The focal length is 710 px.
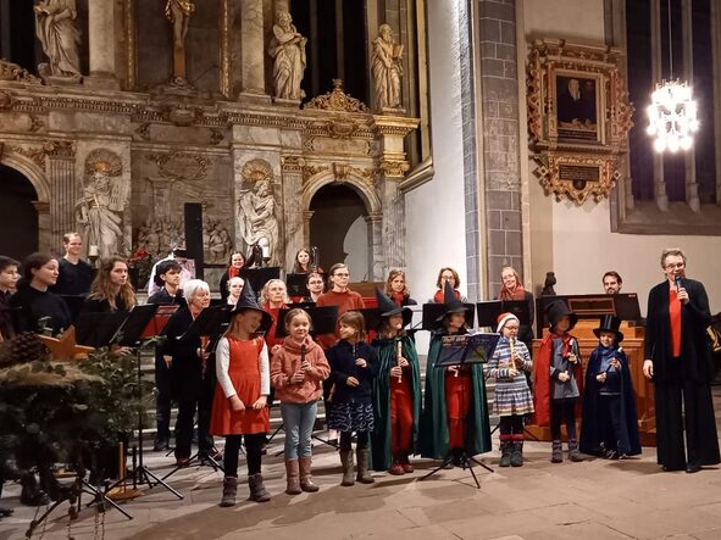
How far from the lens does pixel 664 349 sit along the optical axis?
19.0ft

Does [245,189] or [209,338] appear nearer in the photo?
[209,338]

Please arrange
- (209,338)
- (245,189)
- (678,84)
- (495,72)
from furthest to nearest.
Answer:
1. (245,189)
2. (495,72)
3. (678,84)
4. (209,338)

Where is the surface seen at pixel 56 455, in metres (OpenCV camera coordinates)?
(-1.33, 0.81, 3.09)

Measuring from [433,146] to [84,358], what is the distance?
10219 mm

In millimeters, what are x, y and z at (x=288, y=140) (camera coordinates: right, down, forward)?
(-1464, -2630, 14340)

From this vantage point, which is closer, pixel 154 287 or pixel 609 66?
pixel 154 287

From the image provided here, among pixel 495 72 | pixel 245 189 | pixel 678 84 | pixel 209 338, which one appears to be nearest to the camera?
pixel 209 338

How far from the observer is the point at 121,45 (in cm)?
1393

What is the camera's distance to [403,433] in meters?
5.92

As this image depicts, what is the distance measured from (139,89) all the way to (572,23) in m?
8.24

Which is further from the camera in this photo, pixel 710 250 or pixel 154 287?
pixel 710 250

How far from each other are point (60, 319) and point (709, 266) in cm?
1143

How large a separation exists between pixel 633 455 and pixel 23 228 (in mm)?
13783

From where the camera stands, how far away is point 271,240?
45.0 feet

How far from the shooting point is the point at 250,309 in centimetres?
505

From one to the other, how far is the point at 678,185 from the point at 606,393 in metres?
8.67

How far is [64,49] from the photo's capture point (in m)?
13.0

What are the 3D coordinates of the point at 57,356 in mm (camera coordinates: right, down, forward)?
(-1712, 490, 3986)

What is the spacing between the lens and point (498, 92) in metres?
11.1

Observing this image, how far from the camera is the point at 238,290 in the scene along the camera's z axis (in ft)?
22.1

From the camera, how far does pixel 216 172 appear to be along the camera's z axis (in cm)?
1429

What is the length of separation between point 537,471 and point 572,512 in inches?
50.7
